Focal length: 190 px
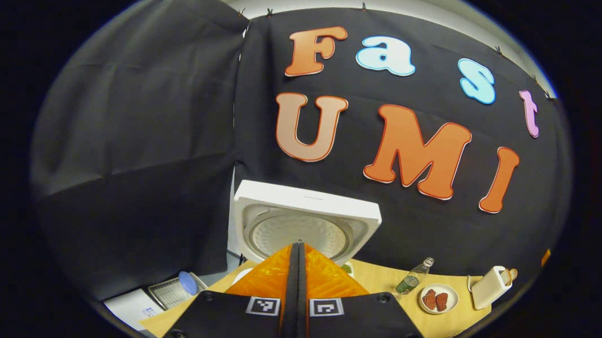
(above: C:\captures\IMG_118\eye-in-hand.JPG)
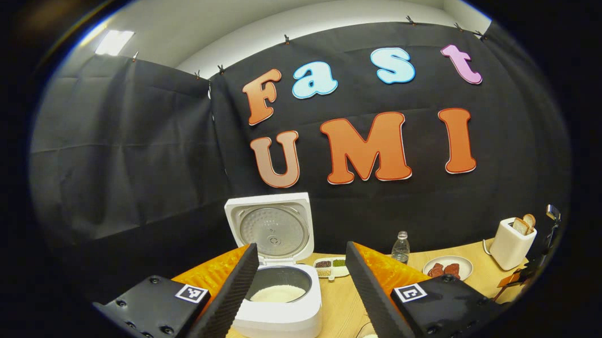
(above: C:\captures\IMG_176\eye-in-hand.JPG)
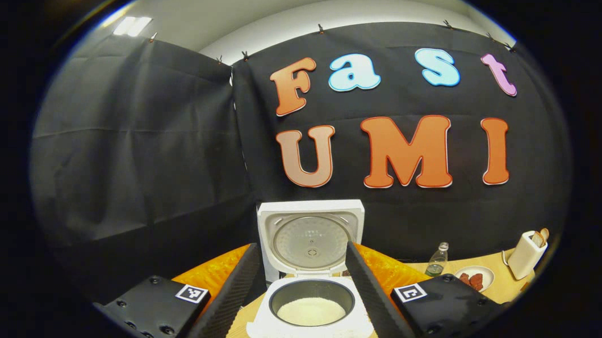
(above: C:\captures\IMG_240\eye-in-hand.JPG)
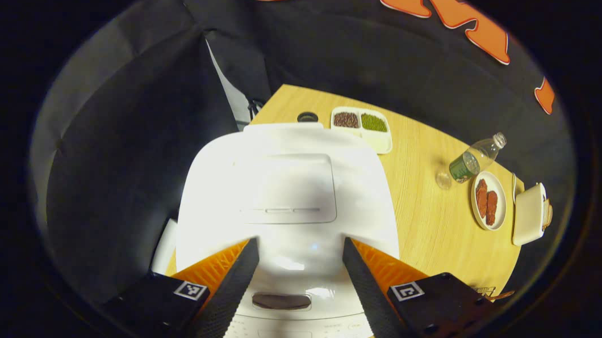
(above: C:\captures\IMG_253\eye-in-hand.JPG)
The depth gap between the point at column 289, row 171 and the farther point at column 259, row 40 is 31.6 cm.
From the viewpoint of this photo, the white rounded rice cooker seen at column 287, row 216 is 15.8 cm away.
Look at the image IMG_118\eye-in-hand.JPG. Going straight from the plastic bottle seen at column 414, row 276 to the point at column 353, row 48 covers 96.3 cm.
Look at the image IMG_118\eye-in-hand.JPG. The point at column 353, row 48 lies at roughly 58.6 cm from the camera.
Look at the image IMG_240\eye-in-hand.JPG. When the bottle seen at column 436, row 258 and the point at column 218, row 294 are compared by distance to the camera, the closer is the point at column 218, row 294.
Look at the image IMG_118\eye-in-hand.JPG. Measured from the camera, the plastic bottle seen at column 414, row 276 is 35.7 cm away.
